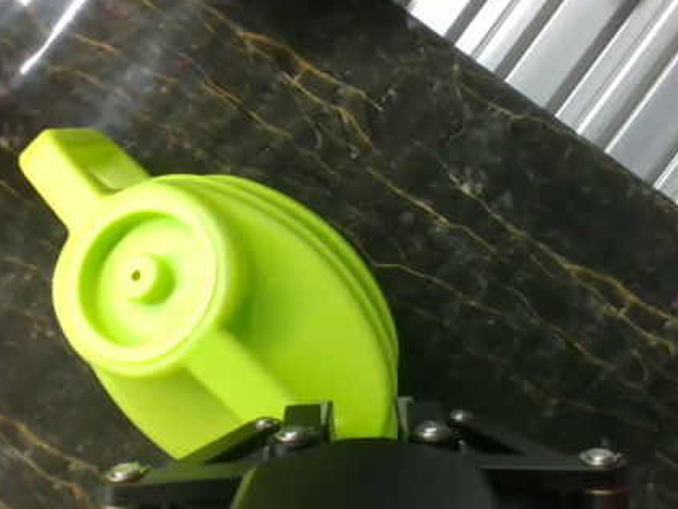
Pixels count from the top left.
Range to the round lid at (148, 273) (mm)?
Looks like 301 mm.

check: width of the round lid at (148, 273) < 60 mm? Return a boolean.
false

